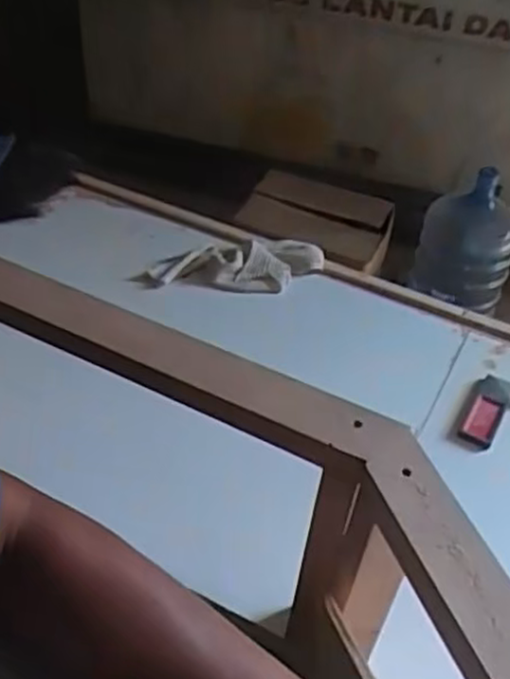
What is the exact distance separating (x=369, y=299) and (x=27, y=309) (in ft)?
2.148

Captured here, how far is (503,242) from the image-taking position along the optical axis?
2187 millimetres

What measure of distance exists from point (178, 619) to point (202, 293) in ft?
2.542

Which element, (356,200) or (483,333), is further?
(356,200)

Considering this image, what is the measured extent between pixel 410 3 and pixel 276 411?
246.8 cm

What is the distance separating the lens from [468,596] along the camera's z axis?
43.8 centimetres

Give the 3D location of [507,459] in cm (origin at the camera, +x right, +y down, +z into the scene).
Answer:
(31.0, 14.7, 90.7)

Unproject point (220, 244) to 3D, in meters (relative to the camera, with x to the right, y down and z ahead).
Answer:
(-0.057, -0.156, 1.208)

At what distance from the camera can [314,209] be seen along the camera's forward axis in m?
2.389

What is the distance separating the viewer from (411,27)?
265.3 centimetres

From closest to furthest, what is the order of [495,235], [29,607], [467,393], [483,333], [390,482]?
[29,607] < [390,482] < [467,393] < [483,333] < [495,235]

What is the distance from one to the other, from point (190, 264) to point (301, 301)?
0.185 metres

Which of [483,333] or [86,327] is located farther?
[483,333]

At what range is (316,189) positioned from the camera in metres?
2.459

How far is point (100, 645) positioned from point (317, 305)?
0.808 m

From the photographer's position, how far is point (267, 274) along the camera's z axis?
115.1 cm

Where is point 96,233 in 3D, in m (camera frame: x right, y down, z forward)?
(-0.273, -0.181, 1.263)

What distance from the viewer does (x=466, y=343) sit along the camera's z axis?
1059mm

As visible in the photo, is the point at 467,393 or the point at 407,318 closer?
the point at 467,393

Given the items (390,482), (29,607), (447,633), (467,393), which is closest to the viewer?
(29,607)

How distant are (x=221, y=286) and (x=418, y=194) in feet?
5.886

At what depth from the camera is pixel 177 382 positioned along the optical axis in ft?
1.823

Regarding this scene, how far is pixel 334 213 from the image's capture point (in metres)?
2.327
